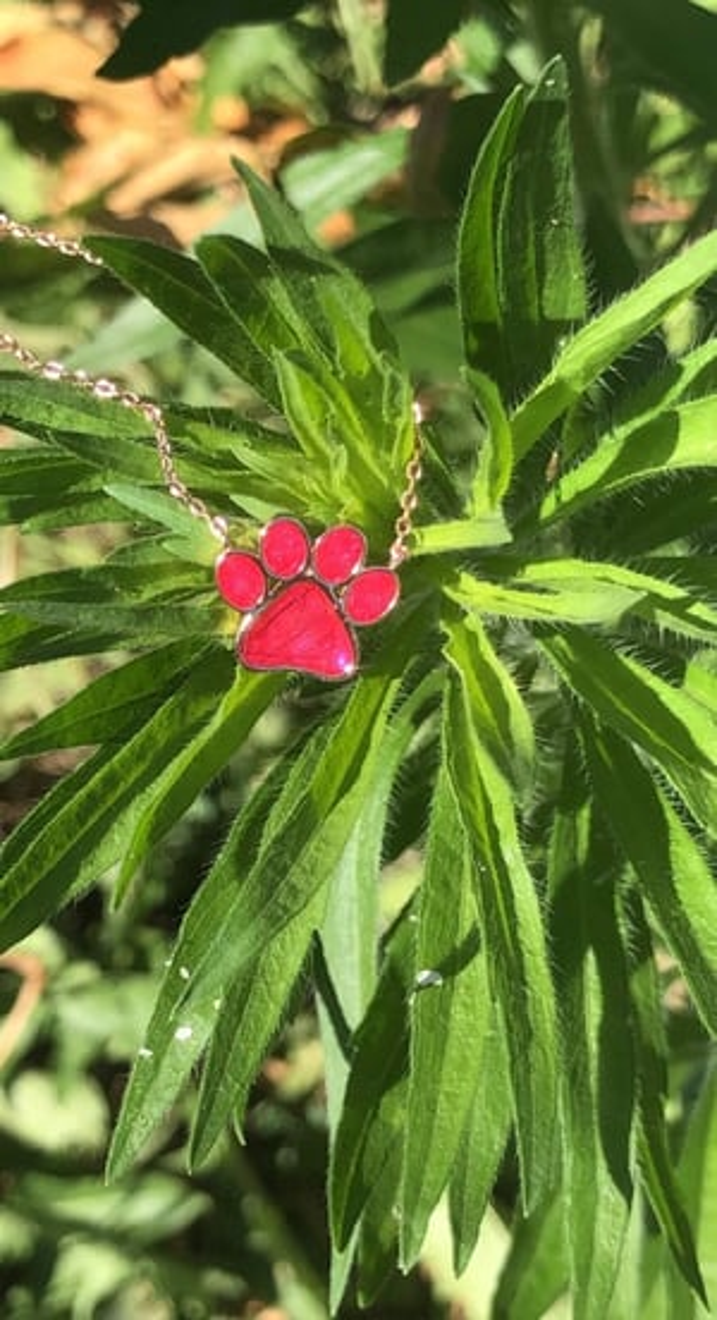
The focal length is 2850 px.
Give me the depth of the paw print pendant at (304, 599).
A. 68.5 cm
B. 43.6 cm
C. 27.7 cm
D. 17.7 cm
C

What's the distance to the green leaf at (357, 931) from the camera position?
A. 8.1 cm
B. 32.1 cm
C. 16.2 cm
B

Would you say the narrow pointed leaf at (505, 909) lies more than 10 cm from where the camera is?
A. Yes
B. No
A

How far is the paw print pendant at (304, 599) located from the narrow pointed leaf at (505, 909)?
A. 7.8 cm
B. 3.6 cm
C. 1.7 cm
B

